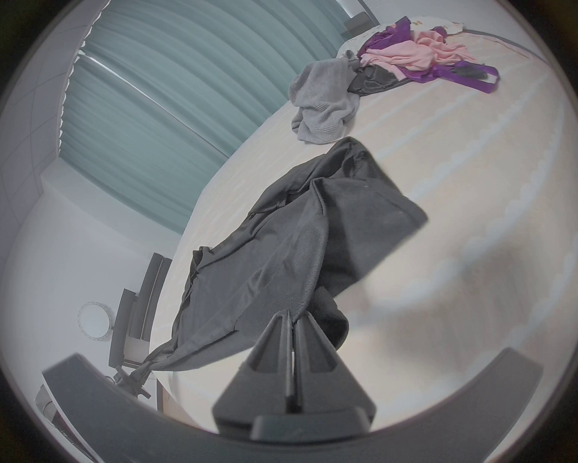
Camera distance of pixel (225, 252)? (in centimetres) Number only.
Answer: 31.4
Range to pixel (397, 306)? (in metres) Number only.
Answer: 0.097
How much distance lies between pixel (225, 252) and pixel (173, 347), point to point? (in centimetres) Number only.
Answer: 30.1
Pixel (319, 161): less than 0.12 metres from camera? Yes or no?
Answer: No
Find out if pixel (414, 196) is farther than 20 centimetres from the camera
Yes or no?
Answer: No
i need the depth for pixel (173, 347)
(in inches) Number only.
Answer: 11.2
